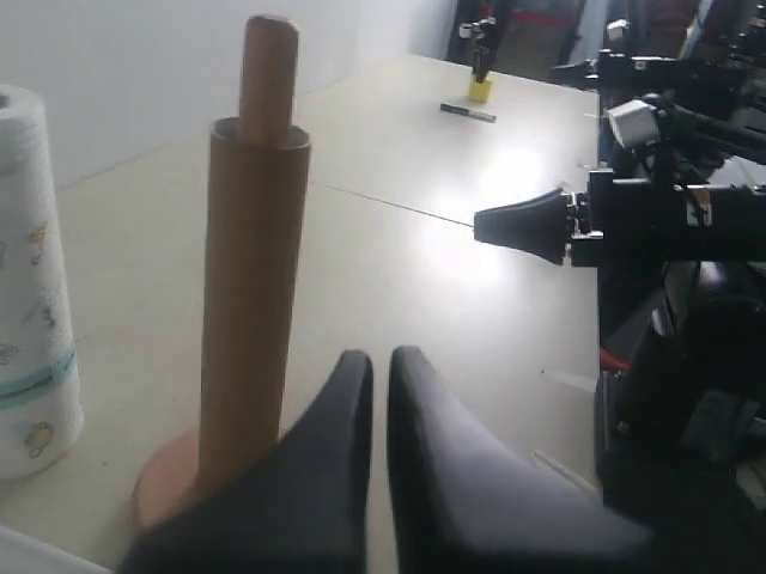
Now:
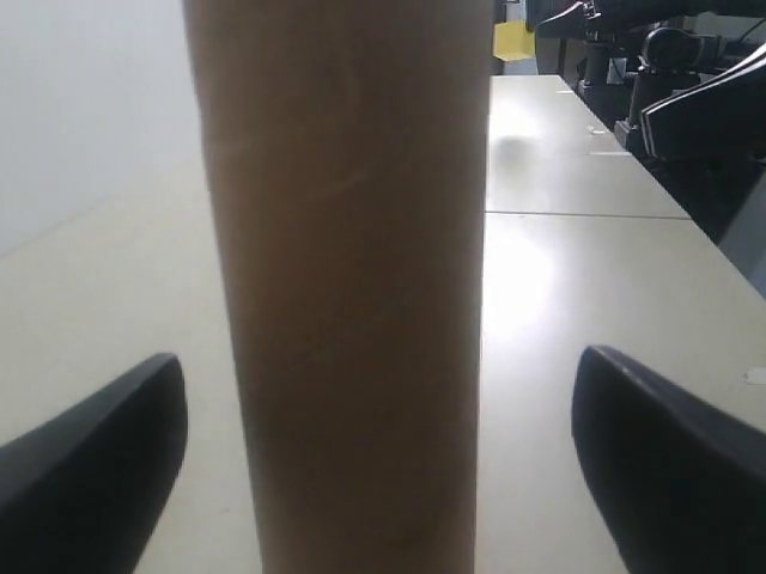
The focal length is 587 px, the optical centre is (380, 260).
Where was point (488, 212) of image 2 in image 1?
[452, 221]
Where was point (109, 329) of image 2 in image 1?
[160, 248]
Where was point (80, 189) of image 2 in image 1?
[157, 133]
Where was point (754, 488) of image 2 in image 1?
on the gripper
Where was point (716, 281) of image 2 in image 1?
[574, 311]
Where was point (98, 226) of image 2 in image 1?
[165, 165]
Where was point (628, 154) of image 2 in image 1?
hidden
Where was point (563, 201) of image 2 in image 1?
hidden
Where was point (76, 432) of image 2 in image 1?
on the gripper
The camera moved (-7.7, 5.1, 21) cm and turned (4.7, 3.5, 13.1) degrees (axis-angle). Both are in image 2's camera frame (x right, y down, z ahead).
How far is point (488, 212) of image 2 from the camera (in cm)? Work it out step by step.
Match in image 1: (452, 221)
Lens distortion: small
Without the rotation = (452, 221) rotated by (-4.7, -3.5, -13.1) degrees = (411, 258)
Parallax in x = 411 - 488 = -77 px
Pixels from centre = 411 - 380 = 31 px
Depth = (focal length * move right - pixels from centre * move ahead) / parallax = (587 * (-7.7) - 31 * 21) / (-77) = (-4519.9 - 651) / (-77) = -5170.9 / (-77) = 67.2 cm
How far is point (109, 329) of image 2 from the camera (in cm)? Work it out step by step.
Match in image 1: (160, 248)
Lens distortion: small
Without the rotation = (160, 248) rotated by (-4.7, -3.5, -13.1) degrees = (126, 352)
Parallax in y = 352 - 329 = 23 px
Pixels from centre = 352 - 260 = 92 px
Depth = (focal length * move down - pixels from centre * move ahead) / parallax = (587 * 5.1 - 92 * 21) / 23 = (2993.7 - 1932) / 23 = 1061.7 / 23 = 46.2 cm
